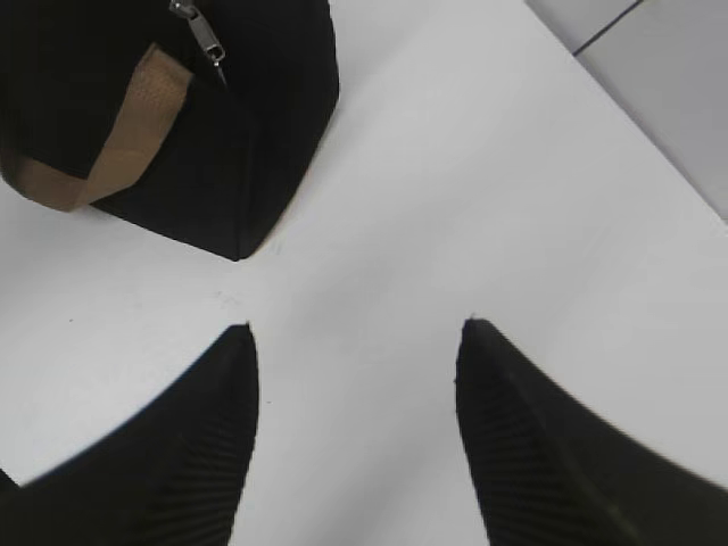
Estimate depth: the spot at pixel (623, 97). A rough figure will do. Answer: 51 centimetres
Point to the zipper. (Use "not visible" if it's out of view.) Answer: (201, 34)
